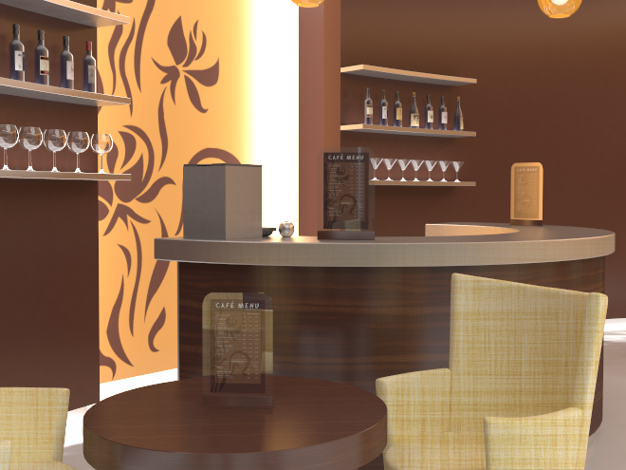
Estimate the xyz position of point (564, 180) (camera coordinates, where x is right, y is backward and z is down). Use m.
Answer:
(2.37, -7.81, -0.51)

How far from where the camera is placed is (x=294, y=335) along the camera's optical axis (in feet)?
11.9

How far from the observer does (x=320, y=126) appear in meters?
7.65

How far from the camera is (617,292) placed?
8061mm

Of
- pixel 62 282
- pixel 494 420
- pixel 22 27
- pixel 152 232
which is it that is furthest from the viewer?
pixel 152 232

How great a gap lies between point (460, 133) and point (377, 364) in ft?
12.3

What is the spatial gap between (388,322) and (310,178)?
427 centimetres

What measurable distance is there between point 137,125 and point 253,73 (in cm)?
125

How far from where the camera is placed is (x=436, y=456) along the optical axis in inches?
106

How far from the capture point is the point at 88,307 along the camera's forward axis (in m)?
4.84

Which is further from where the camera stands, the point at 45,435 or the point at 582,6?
the point at 582,6

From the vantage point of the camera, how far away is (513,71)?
296 inches

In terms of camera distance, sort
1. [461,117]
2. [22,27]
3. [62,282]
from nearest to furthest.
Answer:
[22,27] < [62,282] < [461,117]

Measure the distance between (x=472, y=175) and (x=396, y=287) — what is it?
4.00 m

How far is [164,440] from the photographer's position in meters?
2.17

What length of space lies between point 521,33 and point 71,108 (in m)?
4.45

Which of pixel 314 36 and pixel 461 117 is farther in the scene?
pixel 314 36

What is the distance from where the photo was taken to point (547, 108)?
7.71 m

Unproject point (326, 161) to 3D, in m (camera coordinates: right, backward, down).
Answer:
(0.06, -3.77, -0.33)

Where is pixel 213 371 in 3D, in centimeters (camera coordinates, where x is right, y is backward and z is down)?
(-29, -251, 40)

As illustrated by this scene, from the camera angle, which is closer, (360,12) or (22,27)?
(22,27)

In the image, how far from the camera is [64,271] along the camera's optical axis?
4.68 metres

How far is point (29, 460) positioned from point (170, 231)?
3.64 m
